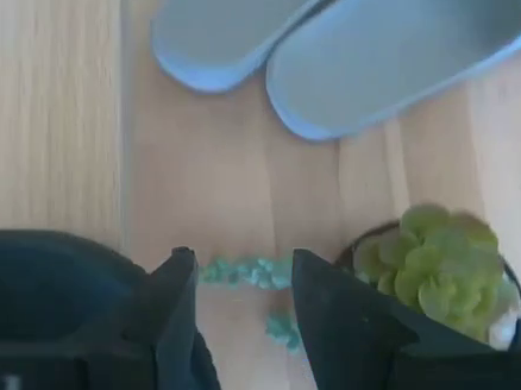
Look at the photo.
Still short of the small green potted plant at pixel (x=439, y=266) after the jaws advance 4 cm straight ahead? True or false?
True
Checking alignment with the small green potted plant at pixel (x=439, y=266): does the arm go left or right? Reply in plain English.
Relative to my fingers, the small green potted plant at pixel (x=439, y=266) is on my right.
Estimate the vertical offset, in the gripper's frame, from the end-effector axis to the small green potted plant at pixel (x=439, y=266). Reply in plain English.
For the arm to point straight at the small green potted plant at pixel (x=439, y=266), its up/down shift in the gripper frame is 3.4 cm down.
